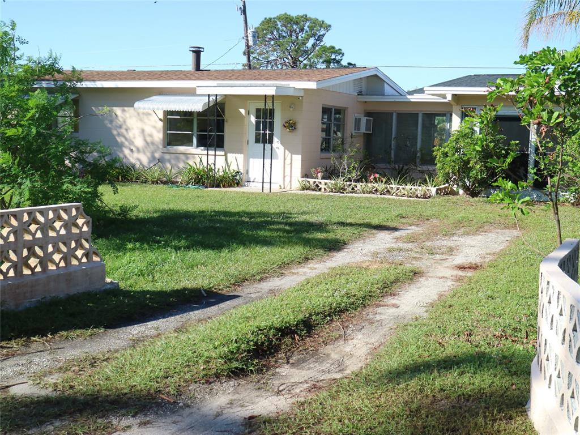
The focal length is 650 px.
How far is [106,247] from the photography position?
28.6ft

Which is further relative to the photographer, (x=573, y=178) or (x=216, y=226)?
(x=573, y=178)

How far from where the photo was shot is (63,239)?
621 cm

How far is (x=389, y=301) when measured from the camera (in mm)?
6773

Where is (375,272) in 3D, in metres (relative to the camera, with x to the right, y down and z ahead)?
(1.04, 0.67, 7.92)

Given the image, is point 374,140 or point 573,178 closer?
point 573,178

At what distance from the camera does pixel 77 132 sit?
68.0ft

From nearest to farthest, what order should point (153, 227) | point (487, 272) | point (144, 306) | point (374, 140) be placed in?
point (144, 306) → point (487, 272) → point (153, 227) → point (374, 140)

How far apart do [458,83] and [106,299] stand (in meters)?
13.8

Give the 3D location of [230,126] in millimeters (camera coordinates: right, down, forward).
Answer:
(-1704, -2616, 18719)

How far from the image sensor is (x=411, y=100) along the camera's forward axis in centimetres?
1958

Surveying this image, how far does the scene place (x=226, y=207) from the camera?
13.5 metres

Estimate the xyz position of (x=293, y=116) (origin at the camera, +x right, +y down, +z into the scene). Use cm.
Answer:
(10, -275, 1780)

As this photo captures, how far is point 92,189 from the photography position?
915cm

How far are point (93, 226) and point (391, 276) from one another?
4.78 m

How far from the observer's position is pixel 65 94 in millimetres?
9547

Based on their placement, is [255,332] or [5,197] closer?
[255,332]

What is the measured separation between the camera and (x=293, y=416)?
3998 millimetres

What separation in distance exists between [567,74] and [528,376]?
2412 mm

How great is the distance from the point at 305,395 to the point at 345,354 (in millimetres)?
905

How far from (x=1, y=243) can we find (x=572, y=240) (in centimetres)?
487

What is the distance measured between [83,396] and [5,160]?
4.54 meters

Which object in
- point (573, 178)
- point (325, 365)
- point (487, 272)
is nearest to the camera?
point (325, 365)
